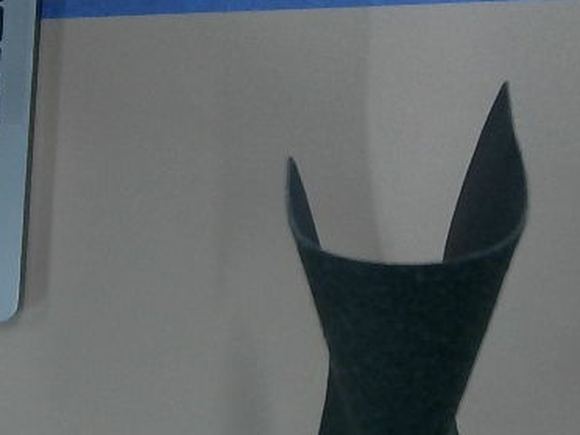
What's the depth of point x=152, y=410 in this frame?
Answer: approx. 0.354 m
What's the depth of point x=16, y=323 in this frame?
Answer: approx. 0.357 m
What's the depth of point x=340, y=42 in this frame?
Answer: approx. 0.328 m
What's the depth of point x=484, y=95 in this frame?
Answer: approx. 0.323 m
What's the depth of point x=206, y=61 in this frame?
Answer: approx. 0.336 m
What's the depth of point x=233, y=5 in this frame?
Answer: approx. 0.332 m
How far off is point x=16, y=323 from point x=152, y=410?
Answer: approx. 0.077 m
